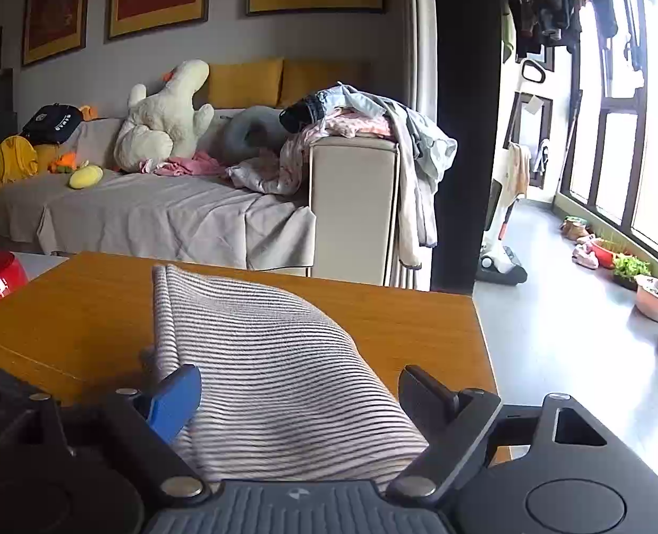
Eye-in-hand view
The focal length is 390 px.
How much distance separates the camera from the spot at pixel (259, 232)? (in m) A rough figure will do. 1.14 meters
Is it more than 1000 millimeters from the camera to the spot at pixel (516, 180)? yes
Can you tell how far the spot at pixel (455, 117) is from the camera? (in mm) 1385 millimeters
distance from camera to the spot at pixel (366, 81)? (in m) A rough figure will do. 1.67 meters
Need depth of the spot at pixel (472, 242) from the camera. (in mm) 1588 millimeters
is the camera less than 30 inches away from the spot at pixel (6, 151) no
